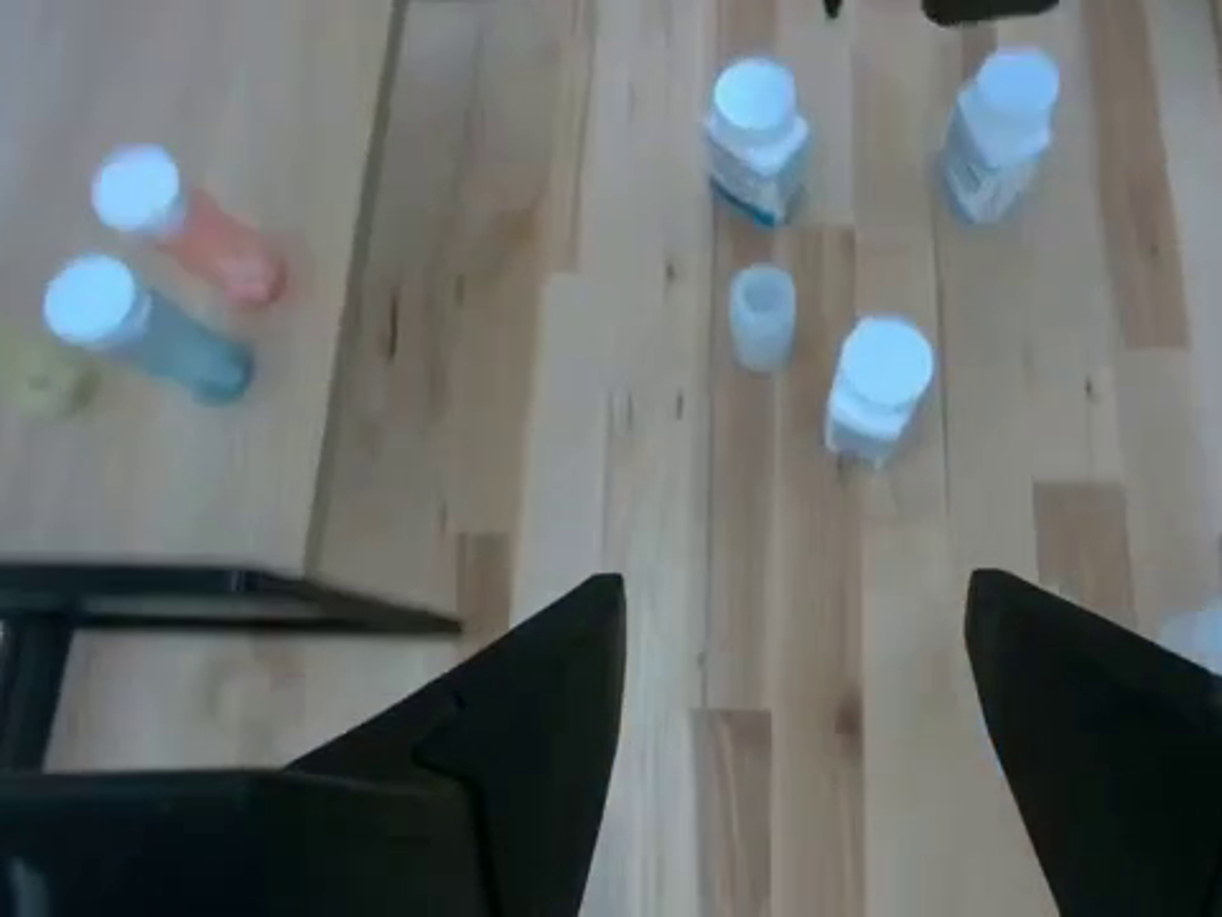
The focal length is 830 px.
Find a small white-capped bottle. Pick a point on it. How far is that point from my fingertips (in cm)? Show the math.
Where the fingertips would meet: at (797, 612), depth ≈ 11.0 cm
Small white-capped bottle: at (999, 138), depth ≈ 39.9 cm
Ahead = object depth - fingertip depth = 39.9 - 11.0 = 28.9 cm
Right of the fingertips ≈ 12.5 cm
Down from the fingertips ≈ -17.9 cm
Straight-line distance = √(ahead² + right² + down²) = √(28.9² + 12.5² + (-17.9)²) = 36.2 cm
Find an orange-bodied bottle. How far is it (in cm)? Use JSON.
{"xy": [143, 202], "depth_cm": 24.4}
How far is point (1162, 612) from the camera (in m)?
0.402
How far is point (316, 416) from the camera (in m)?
0.290
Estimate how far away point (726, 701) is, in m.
0.400
